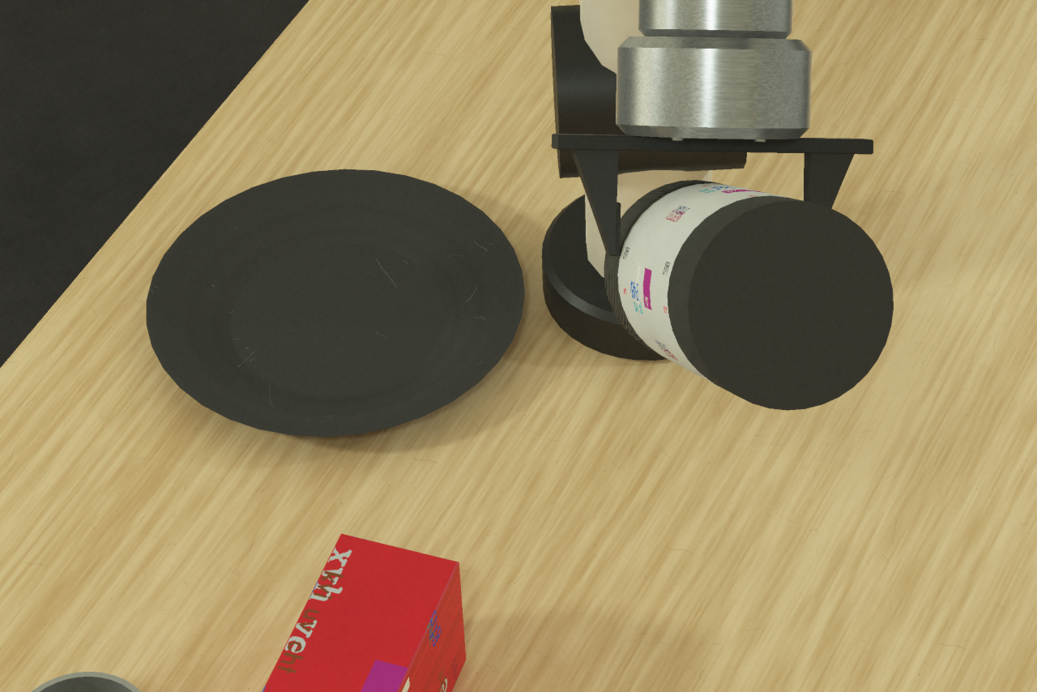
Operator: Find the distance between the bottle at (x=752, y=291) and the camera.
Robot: about 1.09 m
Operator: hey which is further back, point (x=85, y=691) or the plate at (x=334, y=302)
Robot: the plate at (x=334, y=302)
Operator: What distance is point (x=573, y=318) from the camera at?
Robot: about 1.72 m
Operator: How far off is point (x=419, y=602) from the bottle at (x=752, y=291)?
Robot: about 0.45 m
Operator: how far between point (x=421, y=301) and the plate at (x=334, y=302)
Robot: about 0.05 m
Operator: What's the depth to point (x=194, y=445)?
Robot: about 1.69 m
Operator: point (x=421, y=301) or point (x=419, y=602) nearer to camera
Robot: point (x=419, y=602)
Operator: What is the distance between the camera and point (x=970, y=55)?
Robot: about 1.90 m
